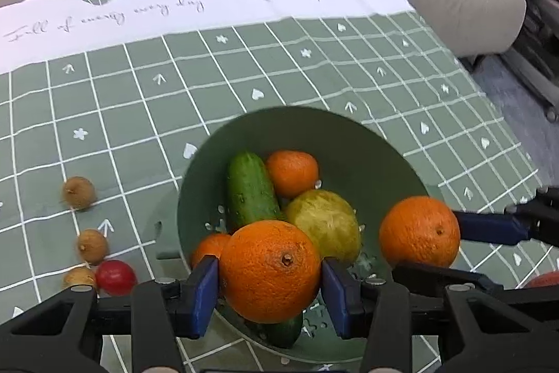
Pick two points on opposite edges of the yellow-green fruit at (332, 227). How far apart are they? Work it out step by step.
Real span ≈ 6.6 cm
Opposite edges: (300, 193), (358, 255)
Span in the image = √((358 - 300)² + (255 - 193)²) = 85 px
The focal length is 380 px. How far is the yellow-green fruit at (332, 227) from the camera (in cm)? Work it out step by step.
Distance from the camera = focal length · real span / span in the image = 380 · 6.6 / 85 = 29.5 cm
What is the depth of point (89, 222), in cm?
29.4
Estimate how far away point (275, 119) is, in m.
0.307
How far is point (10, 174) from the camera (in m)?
0.293
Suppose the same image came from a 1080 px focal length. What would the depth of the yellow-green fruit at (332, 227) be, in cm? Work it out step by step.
Distance from the camera = focal length · real span / span in the image = 1080 · 6.6 / 85 = 83.9 cm
